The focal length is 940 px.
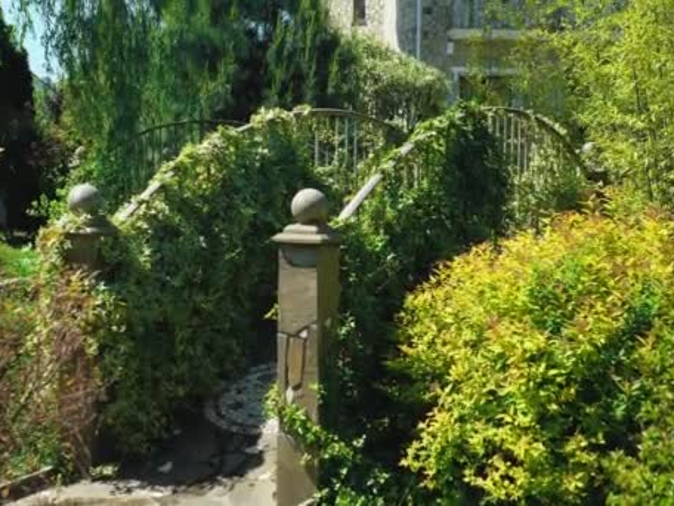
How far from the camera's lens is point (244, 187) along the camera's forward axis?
5.76 meters

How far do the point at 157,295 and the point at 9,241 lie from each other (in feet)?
30.0

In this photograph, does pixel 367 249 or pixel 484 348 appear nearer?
pixel 484 348

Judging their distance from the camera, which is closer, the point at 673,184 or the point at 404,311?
the point at 404,311

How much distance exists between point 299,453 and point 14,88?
12364 mm

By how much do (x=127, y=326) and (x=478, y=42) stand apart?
10.4 metres

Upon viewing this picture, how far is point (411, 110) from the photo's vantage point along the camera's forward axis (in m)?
12.5

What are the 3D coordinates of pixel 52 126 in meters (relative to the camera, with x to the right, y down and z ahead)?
(-4.65, -2.07, 15.34)

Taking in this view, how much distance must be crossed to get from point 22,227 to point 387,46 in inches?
243

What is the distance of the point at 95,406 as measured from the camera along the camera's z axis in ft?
15.7

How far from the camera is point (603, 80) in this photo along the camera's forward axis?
25.9 feet

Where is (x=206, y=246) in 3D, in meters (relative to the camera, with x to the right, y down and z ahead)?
(-0.76, -0.04, 5.45)

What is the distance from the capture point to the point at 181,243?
528 cm

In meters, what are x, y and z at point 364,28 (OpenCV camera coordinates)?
(0.48, -3.97, 16.61)

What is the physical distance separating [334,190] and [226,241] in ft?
3.96

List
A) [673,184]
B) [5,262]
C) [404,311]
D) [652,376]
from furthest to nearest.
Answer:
[5,262] > [673,184] > [404,311] > [652,376]

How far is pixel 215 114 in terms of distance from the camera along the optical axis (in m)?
9.64

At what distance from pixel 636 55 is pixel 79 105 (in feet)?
18.9

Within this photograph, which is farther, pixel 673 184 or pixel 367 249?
pixel 673 184

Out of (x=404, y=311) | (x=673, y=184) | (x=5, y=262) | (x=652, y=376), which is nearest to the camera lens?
(x=652, y=376)

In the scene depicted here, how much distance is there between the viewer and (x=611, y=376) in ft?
12.9

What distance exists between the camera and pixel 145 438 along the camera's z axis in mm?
5081

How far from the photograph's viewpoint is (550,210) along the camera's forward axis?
22.6ft
